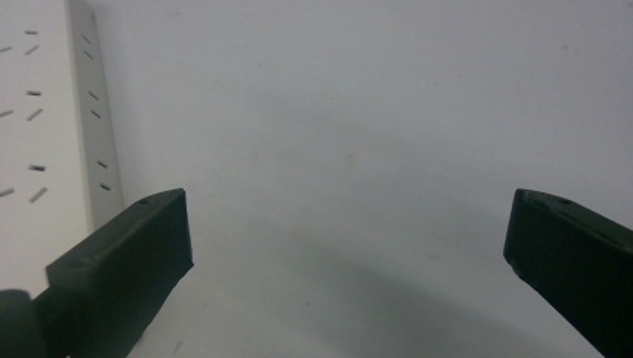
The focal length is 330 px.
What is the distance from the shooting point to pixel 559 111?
0.549 feet

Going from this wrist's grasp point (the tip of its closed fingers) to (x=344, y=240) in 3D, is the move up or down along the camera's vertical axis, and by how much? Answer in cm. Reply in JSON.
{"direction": "down", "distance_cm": 2.2}

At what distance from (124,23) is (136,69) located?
4.4cm

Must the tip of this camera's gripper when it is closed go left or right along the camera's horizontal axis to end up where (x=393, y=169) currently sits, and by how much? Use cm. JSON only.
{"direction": "right", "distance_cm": 2.9}

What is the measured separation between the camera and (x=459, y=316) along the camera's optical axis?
0.435 ft

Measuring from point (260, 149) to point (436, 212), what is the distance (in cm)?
9.2

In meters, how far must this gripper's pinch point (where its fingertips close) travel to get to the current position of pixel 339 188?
0.05

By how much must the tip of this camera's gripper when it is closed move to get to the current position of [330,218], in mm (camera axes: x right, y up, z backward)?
(-2, -12, -40)

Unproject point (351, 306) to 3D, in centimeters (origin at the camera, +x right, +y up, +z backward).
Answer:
(1.5, -5.4, -13.6)

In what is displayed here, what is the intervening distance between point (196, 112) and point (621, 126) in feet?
0.73

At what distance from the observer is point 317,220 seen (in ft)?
0.50

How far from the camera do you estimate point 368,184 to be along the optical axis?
0.16 metres

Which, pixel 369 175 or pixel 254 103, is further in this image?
pixel 254 103

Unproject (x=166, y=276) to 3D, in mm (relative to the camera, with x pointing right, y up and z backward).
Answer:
(-37, -24, -80)

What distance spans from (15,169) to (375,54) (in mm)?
188

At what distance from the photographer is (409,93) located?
0.581ft

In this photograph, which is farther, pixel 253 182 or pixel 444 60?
pixel 444 60

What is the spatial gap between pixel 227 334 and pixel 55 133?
122 millimetres

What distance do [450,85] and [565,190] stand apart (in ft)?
0.25

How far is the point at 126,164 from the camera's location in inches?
6.70

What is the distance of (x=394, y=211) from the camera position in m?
0.15

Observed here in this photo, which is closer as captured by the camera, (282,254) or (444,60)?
(282,254)

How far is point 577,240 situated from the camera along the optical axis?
6.9 cm

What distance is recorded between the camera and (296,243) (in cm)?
14.8

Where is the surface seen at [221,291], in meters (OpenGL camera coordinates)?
(-0.041, -0.050, -0.142)
